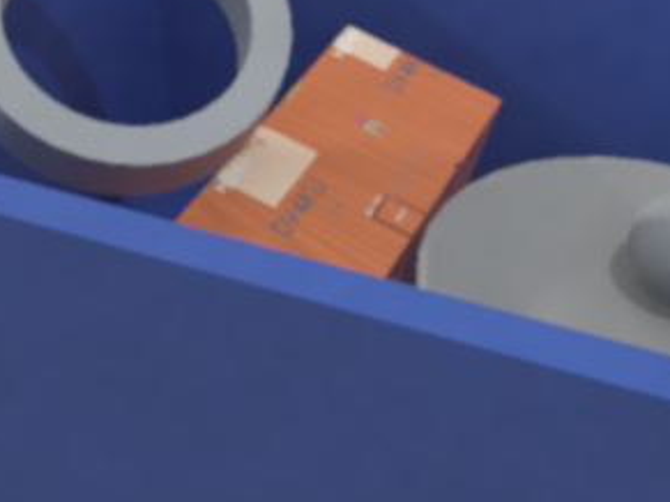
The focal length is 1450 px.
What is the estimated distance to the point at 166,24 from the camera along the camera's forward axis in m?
0.622

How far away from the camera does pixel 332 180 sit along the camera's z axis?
0.469 meters

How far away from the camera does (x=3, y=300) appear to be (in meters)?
0.366

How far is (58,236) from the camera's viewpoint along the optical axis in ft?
1.126

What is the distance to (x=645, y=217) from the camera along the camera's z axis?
0.480m
